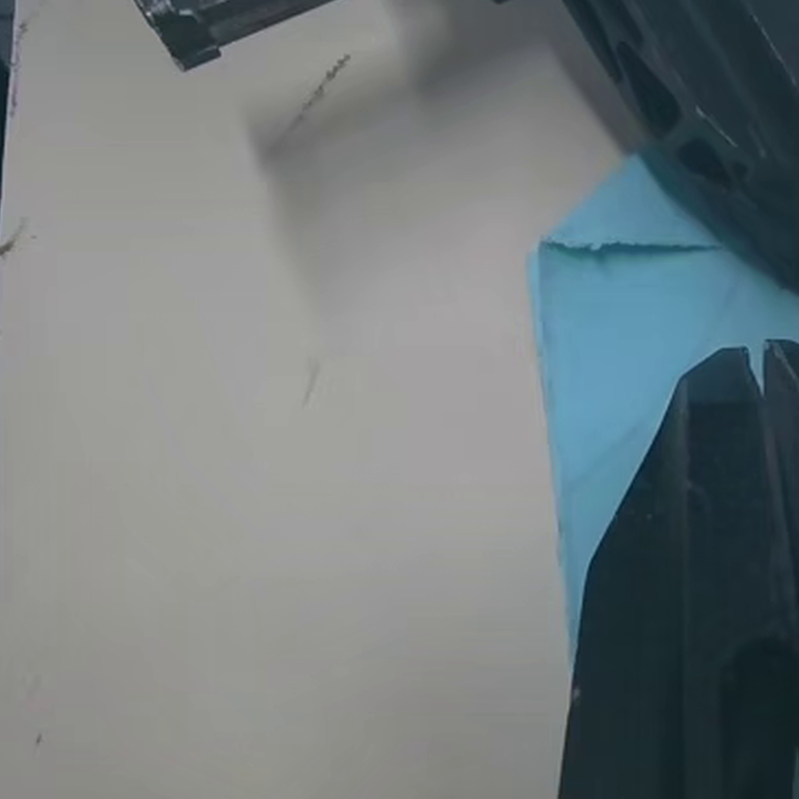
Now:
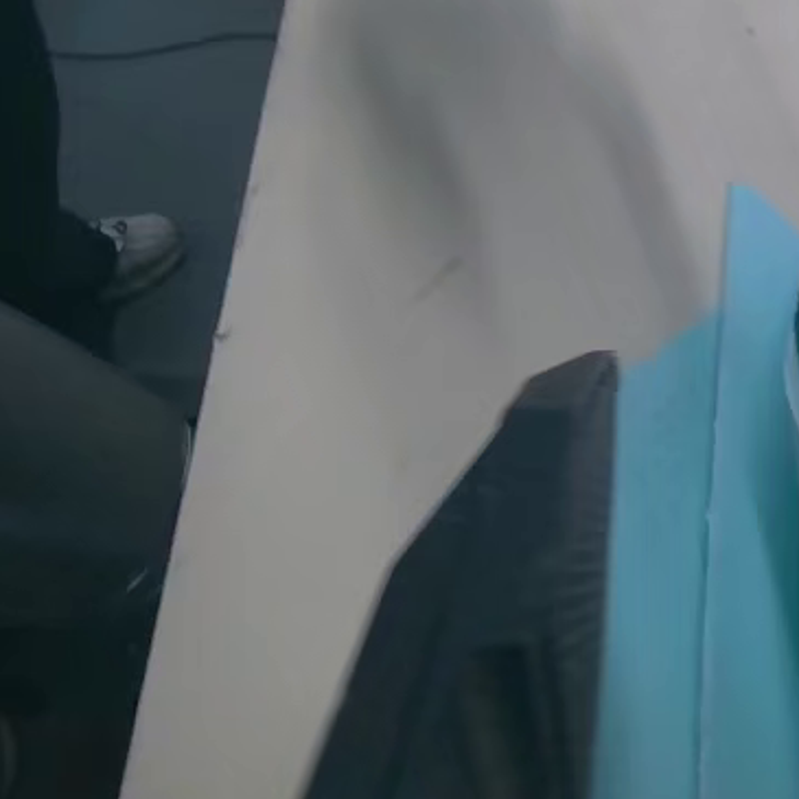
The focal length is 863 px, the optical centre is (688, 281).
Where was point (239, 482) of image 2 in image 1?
[81, 455]
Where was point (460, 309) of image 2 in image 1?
[362, 124]
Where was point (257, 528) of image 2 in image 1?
[120, 516]
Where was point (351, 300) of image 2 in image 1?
[198, 150]
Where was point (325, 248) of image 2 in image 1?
[146, 85]
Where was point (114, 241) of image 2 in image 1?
hidden
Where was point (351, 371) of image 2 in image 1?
[217, 251]
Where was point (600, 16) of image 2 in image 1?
out of view
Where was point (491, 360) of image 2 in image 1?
[421, 185]
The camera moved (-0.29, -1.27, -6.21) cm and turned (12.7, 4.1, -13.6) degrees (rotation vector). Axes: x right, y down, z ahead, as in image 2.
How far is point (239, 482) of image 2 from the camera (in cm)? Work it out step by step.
Same point in image 1: (81, 455)
Lens distortion: too large to triangulate
Depth ≈ 14.9 cm
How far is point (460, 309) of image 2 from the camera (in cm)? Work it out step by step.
Same point in image 1: (362, 124)
Lens distortion: small
With the camera's turn undone = (362, 124) rotated by (-12.7, -4.1, 13.6) degrees = (323, 234)
Shift in x = 323 − 460 = -137 px
Pixels from centre = 323 − 688 = -365 px
Depth = (focal length × move right − pixels from centre × move ahead) ÷ shift = (863 × (-0.29) − (-365) × (-6.21)) ÷ (-137) = (-250.27 − 2266.65) ÷ (-137) = -2516.92 ÷ (-137) = 18.4 cm
